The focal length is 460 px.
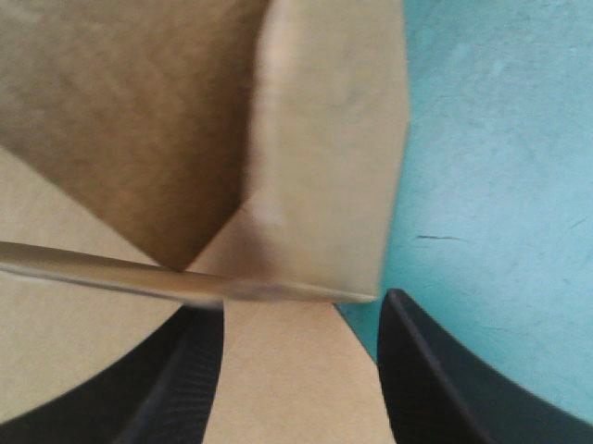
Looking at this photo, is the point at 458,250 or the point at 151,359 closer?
the point at 151,359

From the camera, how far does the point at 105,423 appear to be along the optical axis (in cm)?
6.3

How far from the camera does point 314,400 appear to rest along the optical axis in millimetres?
242

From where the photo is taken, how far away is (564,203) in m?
0.224

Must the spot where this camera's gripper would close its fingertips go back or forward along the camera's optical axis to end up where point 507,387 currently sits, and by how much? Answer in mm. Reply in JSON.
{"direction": "back", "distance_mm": 46}

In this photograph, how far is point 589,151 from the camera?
225 millimetres

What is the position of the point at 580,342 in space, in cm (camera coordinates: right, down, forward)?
(13.1, 6.6, 21.3)

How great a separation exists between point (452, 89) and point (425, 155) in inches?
1.53

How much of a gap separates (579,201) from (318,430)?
17.3cm

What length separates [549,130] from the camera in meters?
0.231

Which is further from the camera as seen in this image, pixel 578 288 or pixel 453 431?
pixel 578 288

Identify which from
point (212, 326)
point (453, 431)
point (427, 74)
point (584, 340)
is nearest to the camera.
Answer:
point (453, 431)

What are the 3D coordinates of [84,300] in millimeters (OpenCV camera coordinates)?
(-132, 63, 289)

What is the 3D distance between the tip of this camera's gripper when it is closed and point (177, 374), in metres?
0.046

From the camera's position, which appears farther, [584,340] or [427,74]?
[427,74]

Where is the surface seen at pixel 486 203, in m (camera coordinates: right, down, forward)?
(0.097, 0.002, 0.234)

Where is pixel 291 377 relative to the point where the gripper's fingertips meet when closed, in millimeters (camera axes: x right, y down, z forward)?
(-3, 64, 127)

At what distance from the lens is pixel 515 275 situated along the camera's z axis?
0.225 metres

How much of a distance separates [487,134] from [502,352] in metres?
0.109

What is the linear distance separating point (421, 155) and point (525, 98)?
59 mm

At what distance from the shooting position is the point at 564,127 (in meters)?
0.230

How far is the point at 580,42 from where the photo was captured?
0.769 feet

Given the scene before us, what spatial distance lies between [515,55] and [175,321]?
0.739ft

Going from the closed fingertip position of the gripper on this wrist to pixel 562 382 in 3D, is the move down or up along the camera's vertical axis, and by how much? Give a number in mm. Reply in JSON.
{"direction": "down", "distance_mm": 52}

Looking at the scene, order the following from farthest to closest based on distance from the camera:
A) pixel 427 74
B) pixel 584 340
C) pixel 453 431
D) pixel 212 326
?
1. pixel 427 74
2. pixel 584 340
3. pixel 212 326
4. pixel 453 431

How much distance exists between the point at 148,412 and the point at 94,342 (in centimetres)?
24.5

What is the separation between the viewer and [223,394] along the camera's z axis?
255 mm
